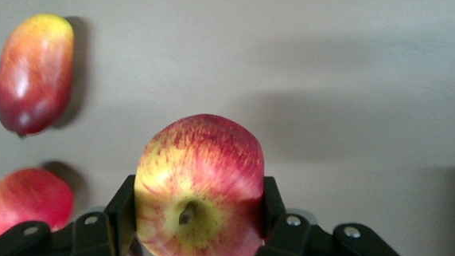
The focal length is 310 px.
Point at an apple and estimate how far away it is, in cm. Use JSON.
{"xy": [198, 184], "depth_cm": 12.9}
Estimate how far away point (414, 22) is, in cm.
29.2
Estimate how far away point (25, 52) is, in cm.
27.6
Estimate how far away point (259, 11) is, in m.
0.304
